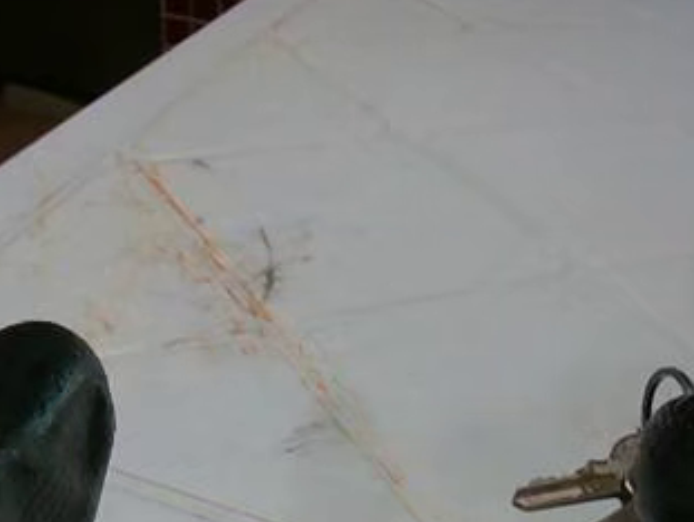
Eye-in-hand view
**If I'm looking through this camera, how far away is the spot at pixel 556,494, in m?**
0.211

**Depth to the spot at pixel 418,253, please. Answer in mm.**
300

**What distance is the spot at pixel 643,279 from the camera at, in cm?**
29.8

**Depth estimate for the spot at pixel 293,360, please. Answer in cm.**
24.7

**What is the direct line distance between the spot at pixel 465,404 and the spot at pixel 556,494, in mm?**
37

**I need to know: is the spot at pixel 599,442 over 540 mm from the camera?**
no

